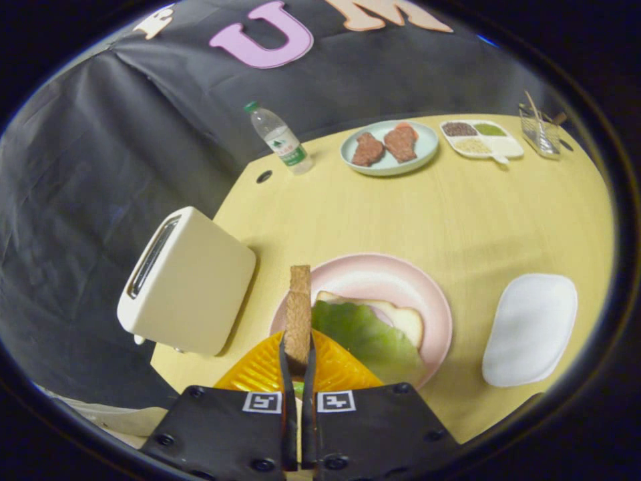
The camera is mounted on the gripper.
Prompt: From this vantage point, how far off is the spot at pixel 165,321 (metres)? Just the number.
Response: 0.209

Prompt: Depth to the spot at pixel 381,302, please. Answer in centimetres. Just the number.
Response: 21.4

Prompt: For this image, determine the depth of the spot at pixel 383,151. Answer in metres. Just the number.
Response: 0.388

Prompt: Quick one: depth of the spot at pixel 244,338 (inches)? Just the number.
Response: 10.9

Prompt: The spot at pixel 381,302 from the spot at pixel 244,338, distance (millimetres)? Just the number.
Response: 207

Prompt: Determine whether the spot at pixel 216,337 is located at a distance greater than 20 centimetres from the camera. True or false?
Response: True.

